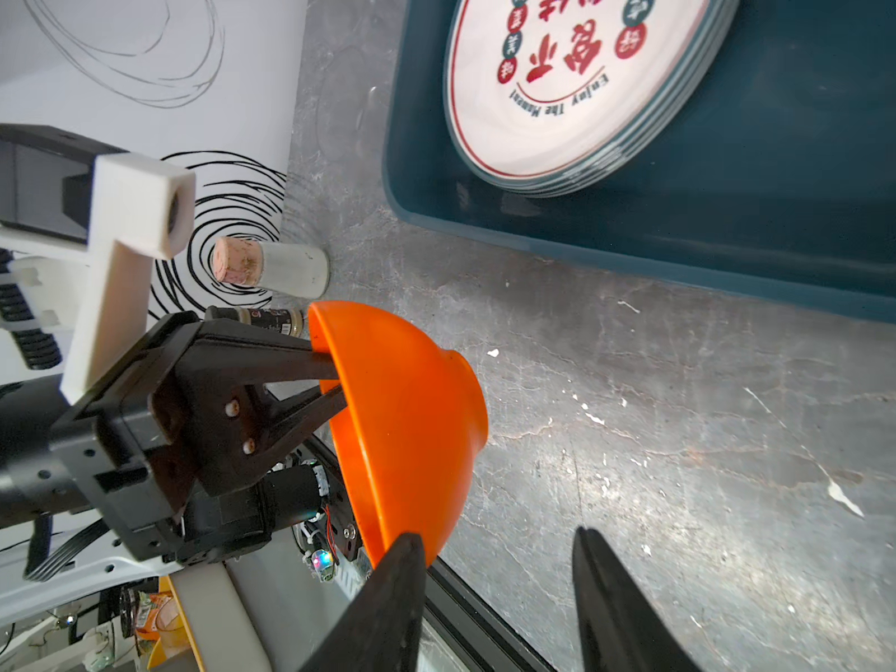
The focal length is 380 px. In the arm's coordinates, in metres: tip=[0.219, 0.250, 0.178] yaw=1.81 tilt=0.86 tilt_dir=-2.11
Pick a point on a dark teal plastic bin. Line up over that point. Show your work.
Dark teal plastic bin: at (839, 183)
Spot straight below the gripper: (672, 443)
Offset right in the picture ≈ 0.082 m
Offset up in the picture ≈ 0.123 m
Picture right, in the arm's axes = (cos(yaw), sin(yaw)) = (cos(1.81), sin(1.81)) = (-0.237, 0.972)
Picture up, in the arm's axes = (-sin(yaw), cos(yaw)) = (-0.972, -0.237)
Move = offset right · picture right + offset up · picture up = 0.082 · (-0.237, 0.972) + 0.123 · (-0.972, -0.237) = (-0.139, 0.051) m
Goal = tip + move = (0.219, 0.250) + (-0.139, 0.051) = (0.080, 0.301) m
Length of the move = √((-0.139)² + 0.051²) = 0.148 m
Lined up before the move (within 0.02 m)? 0.148 ≥ 0.02, so no
